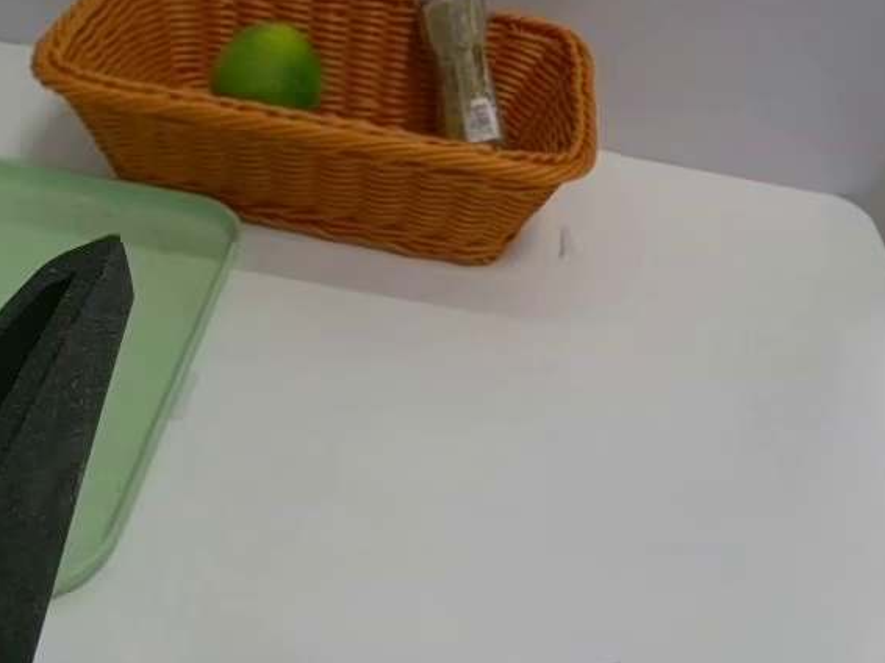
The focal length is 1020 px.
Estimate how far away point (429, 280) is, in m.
0.57
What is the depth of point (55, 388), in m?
0.10
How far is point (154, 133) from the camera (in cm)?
52.7
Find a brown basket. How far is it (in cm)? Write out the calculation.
Pixel: (340, 174)
Endpoints: (36, 50), (593, 160)
Span in pixels = sqrt((593 - 36)^2 + (160 - 50)^2) = 568 px
Real span: about 28.7 cm
Depth = focal length * real span / span in pixels = 1020 * 28.7 / 568 = 51.5 cm
